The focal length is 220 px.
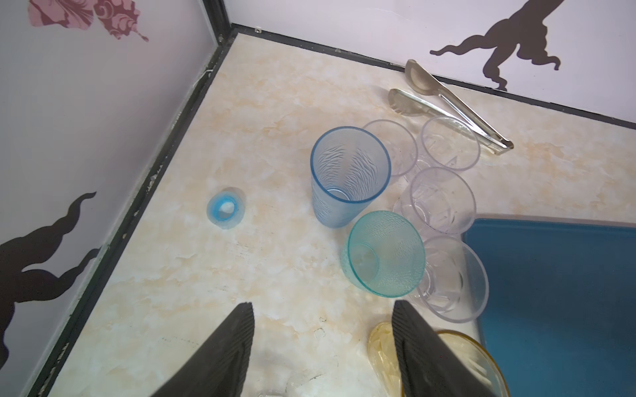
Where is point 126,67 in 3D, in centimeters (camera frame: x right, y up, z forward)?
(-28.7, 16.5, 32.5)

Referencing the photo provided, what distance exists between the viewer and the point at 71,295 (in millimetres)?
316

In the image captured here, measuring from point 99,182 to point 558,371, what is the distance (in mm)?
673

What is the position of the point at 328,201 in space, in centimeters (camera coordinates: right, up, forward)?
(0.7, -1.2, 22.5)

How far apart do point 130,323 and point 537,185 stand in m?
0.65

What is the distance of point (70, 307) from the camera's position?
315 millimetres

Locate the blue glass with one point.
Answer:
(349, 172)

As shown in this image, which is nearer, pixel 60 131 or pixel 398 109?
pixel 60 131

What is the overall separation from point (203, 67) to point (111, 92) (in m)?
0.21

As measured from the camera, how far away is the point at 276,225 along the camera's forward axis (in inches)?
13.15

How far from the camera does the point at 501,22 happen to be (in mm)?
406

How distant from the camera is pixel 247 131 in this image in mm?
388

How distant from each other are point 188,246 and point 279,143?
0.20 metres

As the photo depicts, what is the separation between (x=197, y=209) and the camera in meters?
0.33

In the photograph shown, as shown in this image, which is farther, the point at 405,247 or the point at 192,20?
the point at 192,20

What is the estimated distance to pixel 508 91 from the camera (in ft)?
1.64

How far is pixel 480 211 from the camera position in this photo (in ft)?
1.21

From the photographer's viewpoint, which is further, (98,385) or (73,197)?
(73,197)
